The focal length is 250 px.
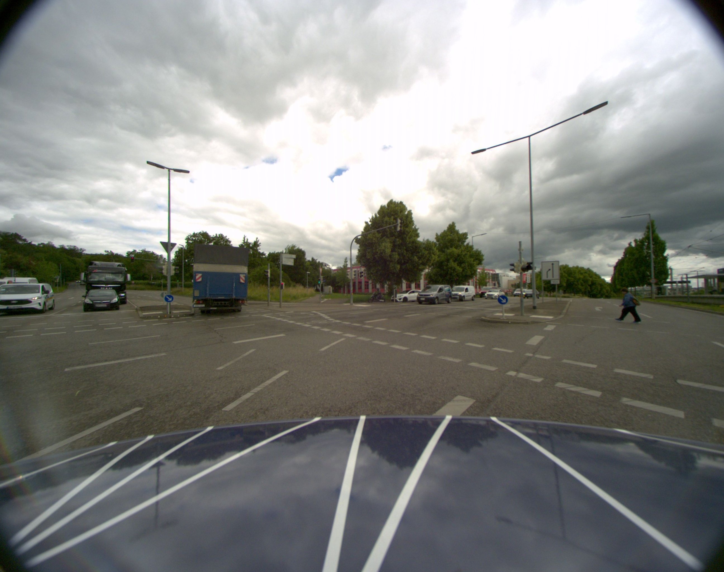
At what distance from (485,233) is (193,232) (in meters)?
52.0

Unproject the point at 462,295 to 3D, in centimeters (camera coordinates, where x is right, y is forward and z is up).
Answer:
(1089, 2799, -74)

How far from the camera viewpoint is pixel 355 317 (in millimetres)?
13529

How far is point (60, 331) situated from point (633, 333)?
21.3 metres

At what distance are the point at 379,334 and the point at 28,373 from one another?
8.23 metres

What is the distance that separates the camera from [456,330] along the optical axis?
9.55m

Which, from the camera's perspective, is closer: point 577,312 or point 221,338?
point 221,338

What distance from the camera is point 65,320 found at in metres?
13.4

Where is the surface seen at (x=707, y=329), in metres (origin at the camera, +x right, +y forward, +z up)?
(13.52, 9.97, -1.58)

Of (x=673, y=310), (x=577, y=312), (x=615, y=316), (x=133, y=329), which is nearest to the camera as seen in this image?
(x=133, y=329)

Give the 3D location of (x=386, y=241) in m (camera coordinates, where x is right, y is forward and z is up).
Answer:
(2.66, 29.75, 5.52)

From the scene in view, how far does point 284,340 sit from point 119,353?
4112mm

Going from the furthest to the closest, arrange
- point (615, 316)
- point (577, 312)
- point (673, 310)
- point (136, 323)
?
1. point (673, 310)
2. point (577, 312)
3. point (615, 316)
4. point (136, 323)

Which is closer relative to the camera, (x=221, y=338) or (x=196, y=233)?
(x=221, y=338)

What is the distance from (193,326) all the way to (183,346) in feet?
14.1

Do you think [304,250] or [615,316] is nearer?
[615,316]

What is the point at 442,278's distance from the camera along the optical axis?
41.1 metres

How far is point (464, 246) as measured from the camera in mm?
41158

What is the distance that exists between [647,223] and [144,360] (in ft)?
175

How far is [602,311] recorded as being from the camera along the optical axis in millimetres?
17313

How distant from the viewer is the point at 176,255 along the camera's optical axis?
43.9 metres

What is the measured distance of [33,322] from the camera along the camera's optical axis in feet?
41.7

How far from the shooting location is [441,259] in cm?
3988
